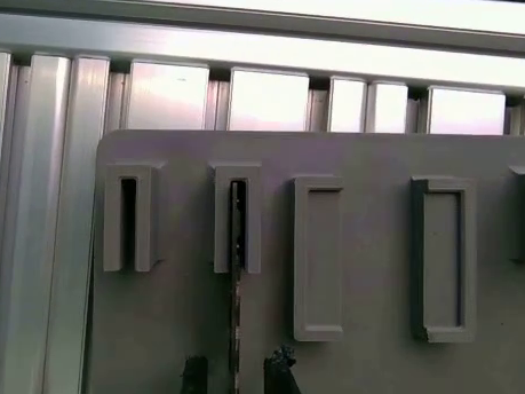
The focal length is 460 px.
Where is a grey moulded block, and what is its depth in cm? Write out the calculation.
Pixel: (442, 199)
Edges: (443, 176), (443, 341)
Apparent size = 341 − 176 = 165 px
Physical size ≈ 5.8 cm
Depth = focal length × physical size ÷ apparent size = 460 × 5.8 ÷ 165 = 16.2 cm
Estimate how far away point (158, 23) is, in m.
0.180
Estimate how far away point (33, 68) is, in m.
0.179
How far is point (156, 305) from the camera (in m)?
0.171
